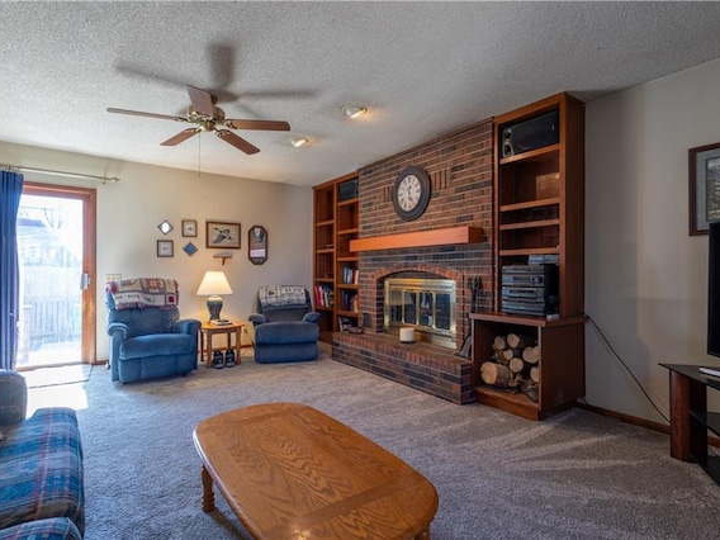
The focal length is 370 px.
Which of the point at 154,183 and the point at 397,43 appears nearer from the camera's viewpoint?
the point at 397,43

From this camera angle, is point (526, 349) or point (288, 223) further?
point (288, 223)

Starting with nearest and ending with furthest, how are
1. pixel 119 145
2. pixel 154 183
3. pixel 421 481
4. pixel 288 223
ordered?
pixel 421 481 < pixel 119 145 < pixel 154 183 < pixel 288 223

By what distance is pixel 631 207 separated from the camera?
277cm

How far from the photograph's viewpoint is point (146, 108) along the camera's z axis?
9.68 feet

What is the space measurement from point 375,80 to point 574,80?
1389 millimetres

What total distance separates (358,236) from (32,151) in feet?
12.3

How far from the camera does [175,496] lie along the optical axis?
70.6 inches

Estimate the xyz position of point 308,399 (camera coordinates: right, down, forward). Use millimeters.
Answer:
(-432, 1091, 3138)

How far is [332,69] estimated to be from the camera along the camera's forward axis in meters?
2.43

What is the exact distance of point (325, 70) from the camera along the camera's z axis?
2449mm

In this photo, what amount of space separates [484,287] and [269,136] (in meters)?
2.49

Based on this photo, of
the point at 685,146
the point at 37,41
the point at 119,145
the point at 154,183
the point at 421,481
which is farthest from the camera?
the point at 154,183

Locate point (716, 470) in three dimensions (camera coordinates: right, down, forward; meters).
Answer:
(1.85, 1.04, 1.98)

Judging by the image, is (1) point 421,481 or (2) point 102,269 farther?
(2) point 102,269

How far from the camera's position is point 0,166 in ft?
12.1

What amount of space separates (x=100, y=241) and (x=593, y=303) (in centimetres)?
507

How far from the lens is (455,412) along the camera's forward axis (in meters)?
2.89

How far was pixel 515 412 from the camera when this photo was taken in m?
2.84

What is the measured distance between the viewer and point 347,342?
4346 millimetres

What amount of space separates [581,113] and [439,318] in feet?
7.06

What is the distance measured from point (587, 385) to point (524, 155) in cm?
191

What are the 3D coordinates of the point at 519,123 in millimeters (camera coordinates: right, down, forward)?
(1334, -1229, 3173)
